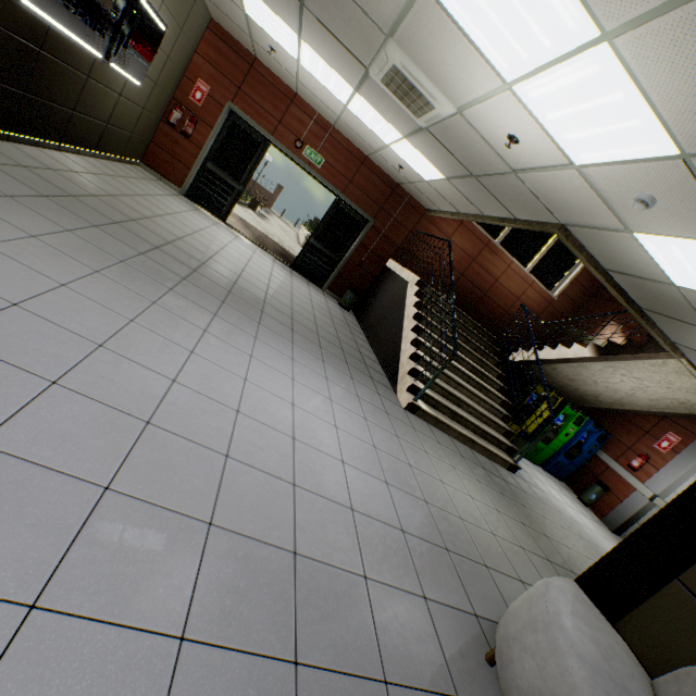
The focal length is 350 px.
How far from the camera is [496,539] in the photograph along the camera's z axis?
363 centimetres

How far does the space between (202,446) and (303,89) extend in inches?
299

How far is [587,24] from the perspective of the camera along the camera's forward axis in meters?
2.03

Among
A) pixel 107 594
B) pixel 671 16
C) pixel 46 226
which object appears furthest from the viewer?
pixel 46 226

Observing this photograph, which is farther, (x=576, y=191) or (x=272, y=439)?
(x=576, y=191)

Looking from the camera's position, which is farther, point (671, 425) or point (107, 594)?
point (671, 425)

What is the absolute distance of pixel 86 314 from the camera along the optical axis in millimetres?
2463

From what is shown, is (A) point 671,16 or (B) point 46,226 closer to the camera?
(A) point 671,16

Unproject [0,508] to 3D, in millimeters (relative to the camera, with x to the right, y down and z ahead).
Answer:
(-1270, 587, 1272)

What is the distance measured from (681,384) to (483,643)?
22.4 ft

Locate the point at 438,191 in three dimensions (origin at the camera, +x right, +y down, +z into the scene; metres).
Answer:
(1.81, -3.12, 6.95)

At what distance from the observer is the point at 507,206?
206 inches

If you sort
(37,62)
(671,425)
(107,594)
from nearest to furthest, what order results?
(107,594), (37,62), (671,425)

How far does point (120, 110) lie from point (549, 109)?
21.8 feet

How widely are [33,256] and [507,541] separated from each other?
5098 millimetres

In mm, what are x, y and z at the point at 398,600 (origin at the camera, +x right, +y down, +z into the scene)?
(306, 1531, 2107)

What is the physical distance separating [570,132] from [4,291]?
431 cm

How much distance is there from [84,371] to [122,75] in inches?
226

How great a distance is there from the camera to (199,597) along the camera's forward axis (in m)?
1.44

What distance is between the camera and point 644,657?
2.05m

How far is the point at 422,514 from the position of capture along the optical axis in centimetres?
311

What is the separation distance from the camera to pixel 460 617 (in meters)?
2.33

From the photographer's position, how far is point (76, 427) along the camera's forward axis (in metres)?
1.72
